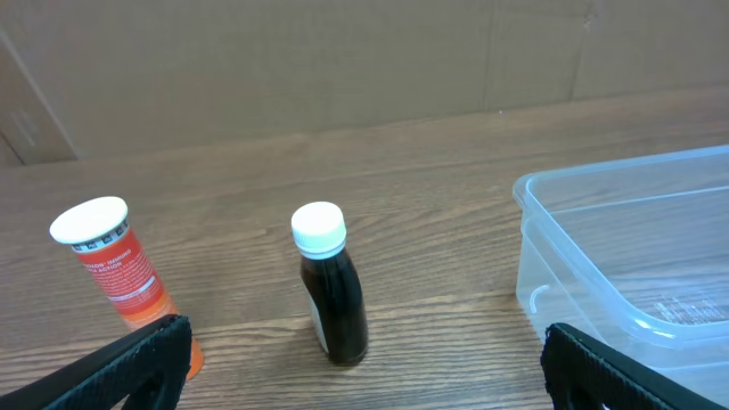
* **the orange Redoxon tube camera depth:** 18.0 centimeters.
* **width of the white cap @ (317,220):** 2.8 centimeters.
* **camera-to-container @ (623,263) distance:** 29.0 centimeters.
* **lens-to-white cap @ (317,220) distance:** 20.5 centimeters.
